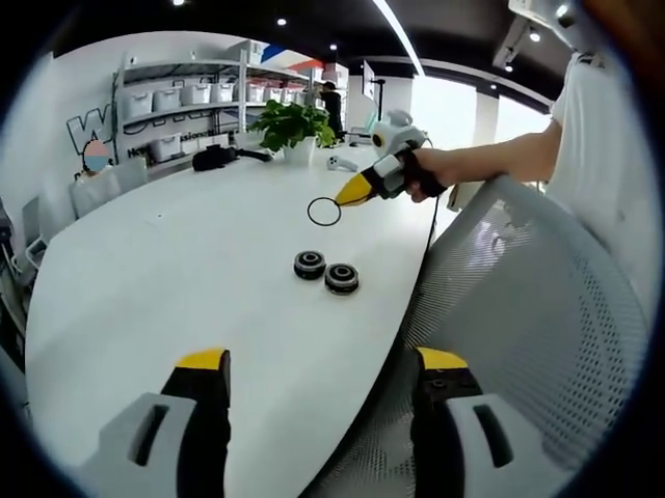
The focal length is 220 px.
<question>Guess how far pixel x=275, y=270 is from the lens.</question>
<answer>301 millimetres</answer>
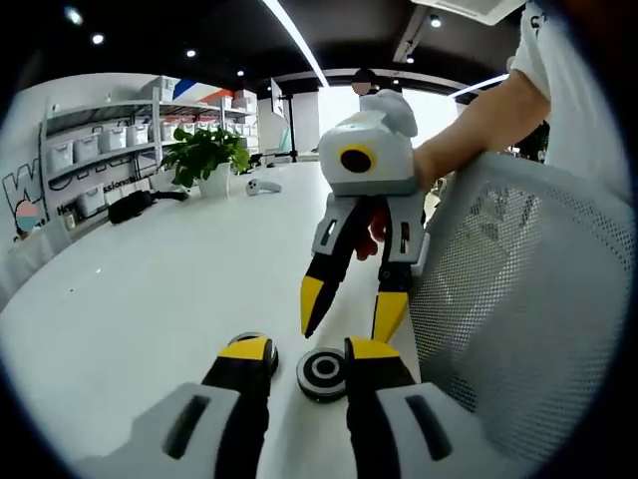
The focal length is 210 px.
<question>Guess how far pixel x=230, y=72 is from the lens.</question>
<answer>3088 millimetres</answer>
